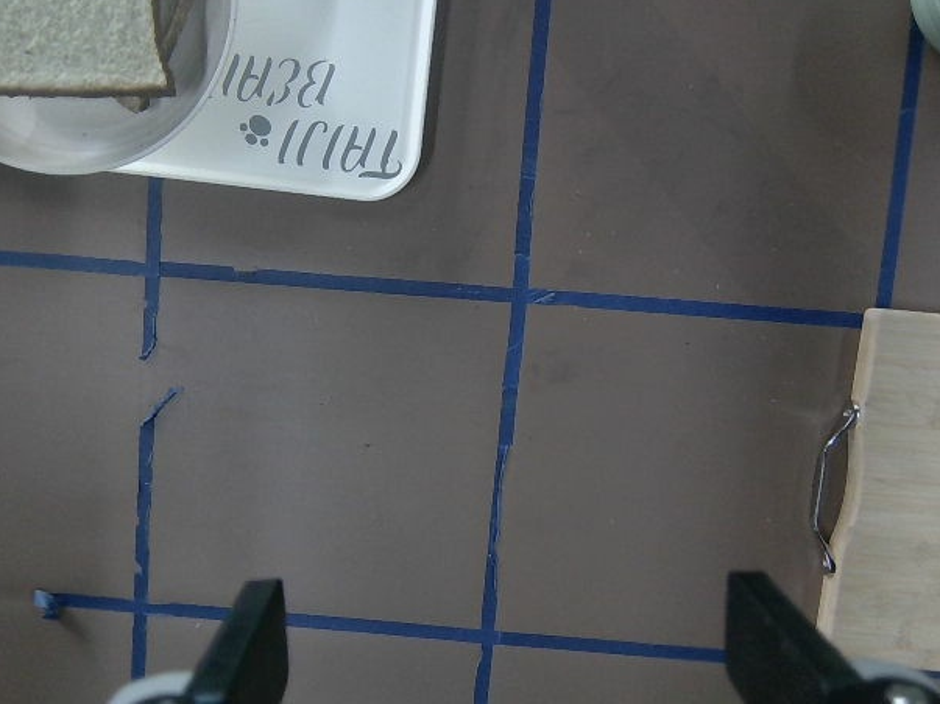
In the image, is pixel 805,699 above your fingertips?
no
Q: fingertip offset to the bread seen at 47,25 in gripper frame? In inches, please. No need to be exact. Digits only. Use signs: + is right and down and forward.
-8, -7, 9
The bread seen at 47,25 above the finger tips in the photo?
yes
